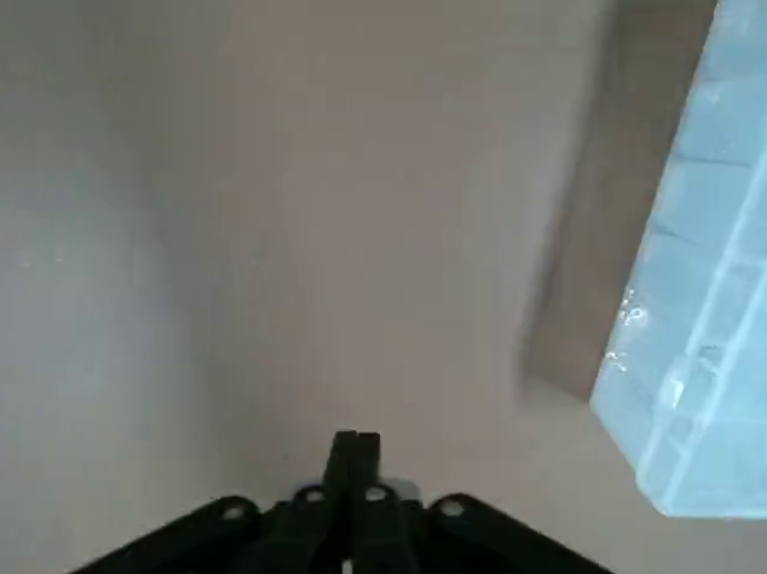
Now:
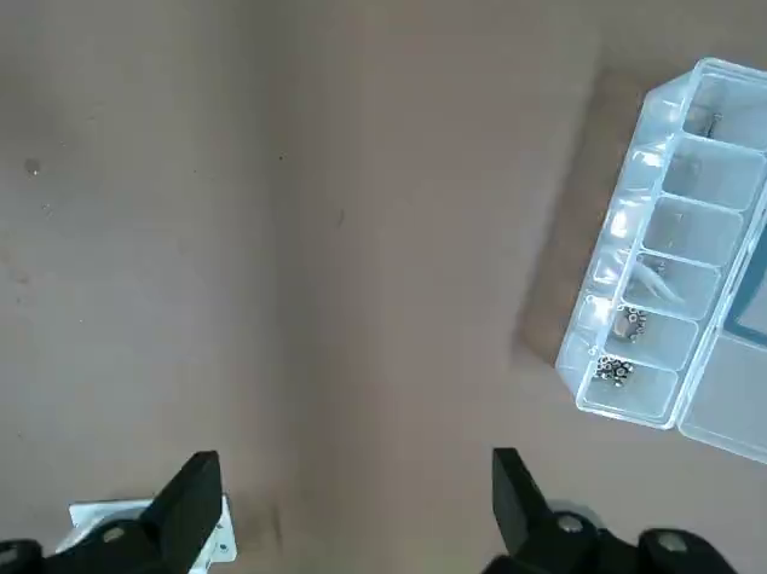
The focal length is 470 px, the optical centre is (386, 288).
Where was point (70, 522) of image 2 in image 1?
out of view
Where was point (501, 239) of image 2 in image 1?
[499, 245]
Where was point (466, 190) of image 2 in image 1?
[438, 177]
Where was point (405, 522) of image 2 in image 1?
out of view
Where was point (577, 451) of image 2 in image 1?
[621, 498]
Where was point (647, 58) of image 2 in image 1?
out of view
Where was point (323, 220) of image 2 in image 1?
[222, 252]
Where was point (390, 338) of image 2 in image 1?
[353, 401]
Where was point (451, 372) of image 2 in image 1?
[446, 431]
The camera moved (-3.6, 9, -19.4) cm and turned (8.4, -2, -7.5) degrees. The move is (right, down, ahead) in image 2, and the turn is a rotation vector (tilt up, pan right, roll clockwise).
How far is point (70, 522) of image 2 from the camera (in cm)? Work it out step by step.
Match in image 1: out of view, so can't triangulate
Depth ≈ 65.2 cm
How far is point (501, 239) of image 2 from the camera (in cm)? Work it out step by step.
Match in image 1: (499, 245)
Lens distortion: small
Without the rotation = (499, 245) rotated by (-8.4, 2, 7.5) degrees = (517, 330)
Shift in y = 330 − 239 = 91 px
Pixels from centre = 330 − 288 = 42 px
Depth = (focal length × move down − pixels from centre × move ahead) ÷ shift = (470 × 9 − 42 × (-19.4)) ÷ 91 = (4230 − (-814.8)) ÷ 91 = 5044.8 ÷ 91 = 55.4 cm
